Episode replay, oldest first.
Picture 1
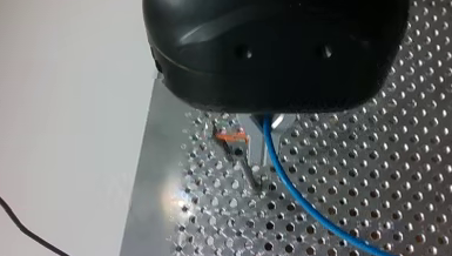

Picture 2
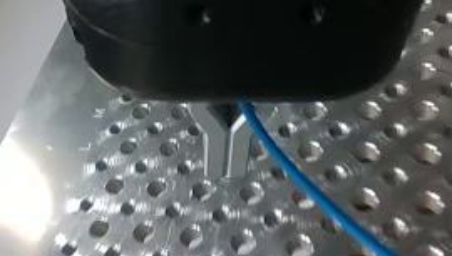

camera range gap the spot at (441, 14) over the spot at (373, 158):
3.5 centimeters
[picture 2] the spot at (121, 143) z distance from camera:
22.8 centimeters
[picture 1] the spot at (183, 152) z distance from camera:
39.6 centimeters
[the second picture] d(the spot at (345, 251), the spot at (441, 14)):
11.8 centimeters
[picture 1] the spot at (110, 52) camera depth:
47.2 centimeters
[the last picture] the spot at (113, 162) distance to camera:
22.1 centimeters
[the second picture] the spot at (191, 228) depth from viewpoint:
19.2 centimeters
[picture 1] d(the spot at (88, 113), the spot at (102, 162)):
7.0 centimeters
